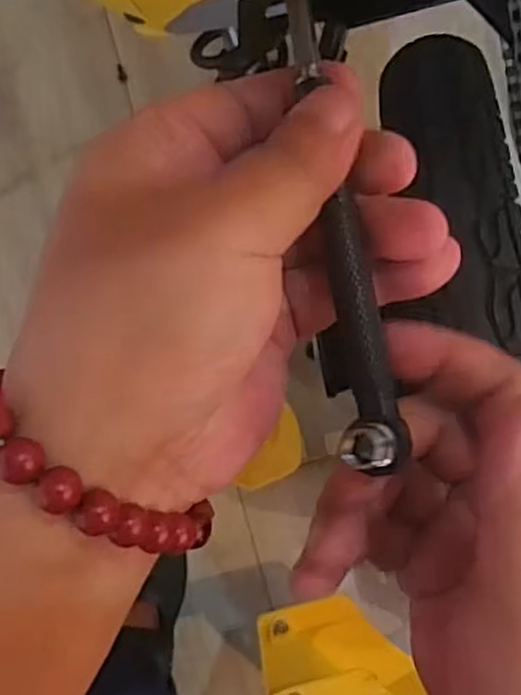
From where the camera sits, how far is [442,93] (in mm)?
363

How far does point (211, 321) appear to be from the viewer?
0.525 ft

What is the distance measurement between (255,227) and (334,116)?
0.134ft

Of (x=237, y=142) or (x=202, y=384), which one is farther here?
(x=237, y=142)

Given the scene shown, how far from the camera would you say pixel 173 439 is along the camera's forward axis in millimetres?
169

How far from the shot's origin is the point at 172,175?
18.2cm

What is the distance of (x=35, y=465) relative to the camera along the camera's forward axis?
0.155 meters

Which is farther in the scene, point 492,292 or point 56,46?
point 56,46

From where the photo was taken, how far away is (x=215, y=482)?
0.190m

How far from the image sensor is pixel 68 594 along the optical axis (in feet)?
0.579

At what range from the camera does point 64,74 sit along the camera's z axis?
2.437ft

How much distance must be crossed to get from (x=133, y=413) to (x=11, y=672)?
0.070 meters

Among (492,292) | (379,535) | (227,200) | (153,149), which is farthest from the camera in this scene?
(492,292)

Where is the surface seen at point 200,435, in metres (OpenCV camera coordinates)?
(-0.014, 0.021, 0.176)

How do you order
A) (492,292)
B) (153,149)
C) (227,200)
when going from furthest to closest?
1. (492,292)
2. (153,149)
3. (227,200)

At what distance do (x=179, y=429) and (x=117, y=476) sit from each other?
1.7 centimetres

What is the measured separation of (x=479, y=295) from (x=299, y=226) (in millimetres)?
168

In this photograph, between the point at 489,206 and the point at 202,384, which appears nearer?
the point at 202,384

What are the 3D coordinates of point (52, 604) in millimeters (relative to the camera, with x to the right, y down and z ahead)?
(-48, 60, 175)

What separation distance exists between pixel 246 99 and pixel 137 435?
102 mm

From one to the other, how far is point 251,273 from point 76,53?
0.661 meters

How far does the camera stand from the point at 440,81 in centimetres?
37.0

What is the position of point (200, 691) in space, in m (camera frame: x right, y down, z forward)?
(-0.056, 0.321, 0.699)
